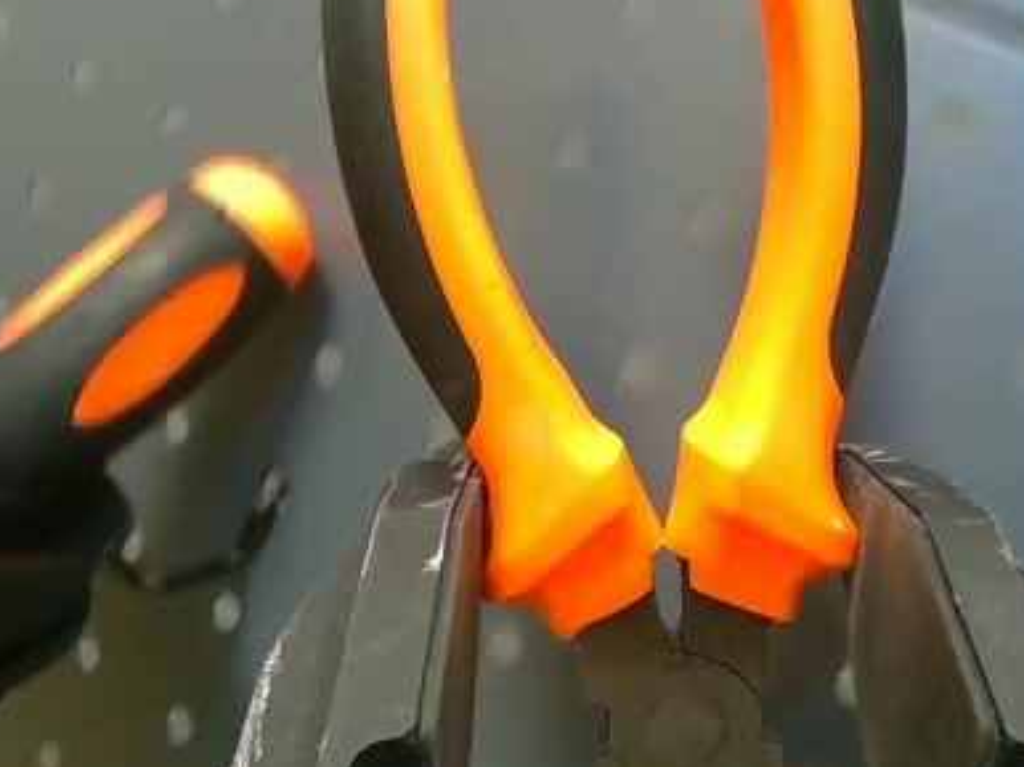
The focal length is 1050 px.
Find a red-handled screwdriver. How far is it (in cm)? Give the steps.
Position in the image: (163, 295)
Endpoints: (8, 317), (120, 444)
Size in pixels = sqrt((120 - 8)^2 + (444 - 317)^2) = 169 px
Physical size ≈ 2.4 cm
Depth = focal length * physical size / size in pixels = 1050 * 2.4 / 169 = 14.9 cm
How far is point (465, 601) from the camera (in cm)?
11.3
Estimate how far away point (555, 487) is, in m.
0.12
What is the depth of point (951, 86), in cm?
14.0
